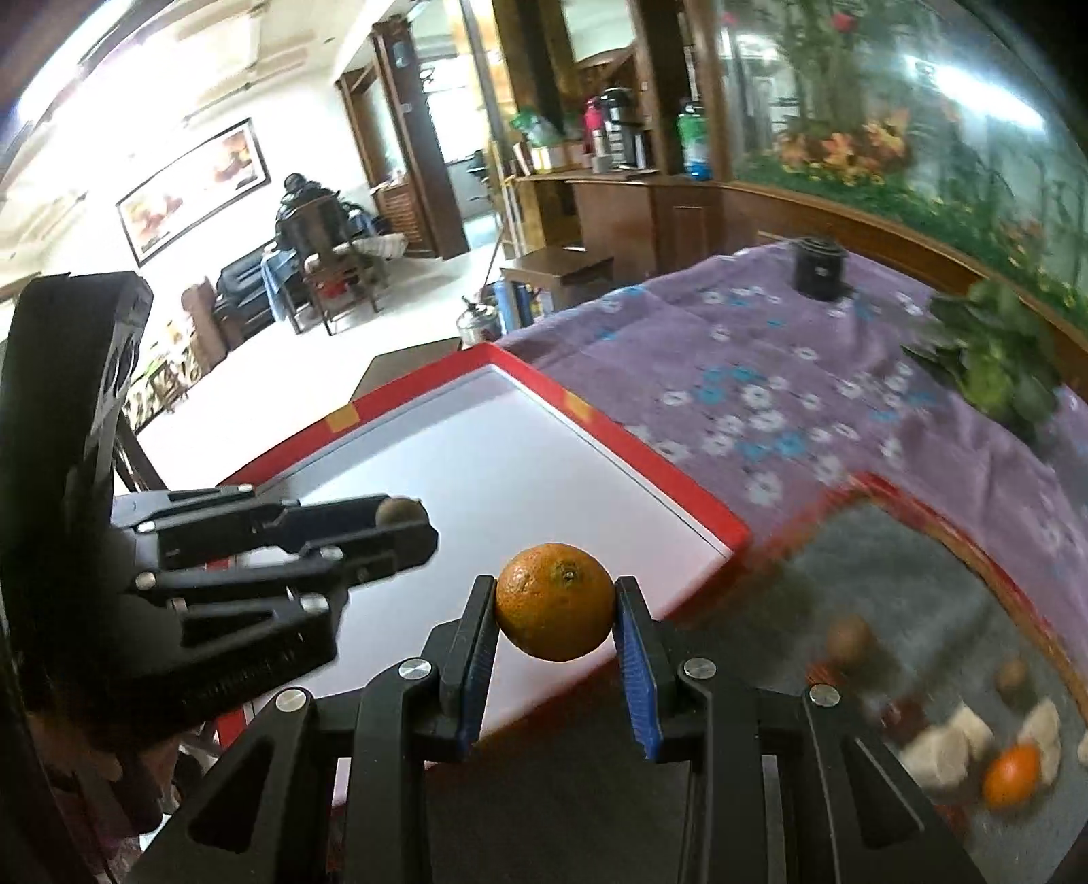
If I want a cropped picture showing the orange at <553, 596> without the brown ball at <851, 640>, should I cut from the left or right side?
Right
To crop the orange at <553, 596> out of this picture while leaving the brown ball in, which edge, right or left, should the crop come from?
Left
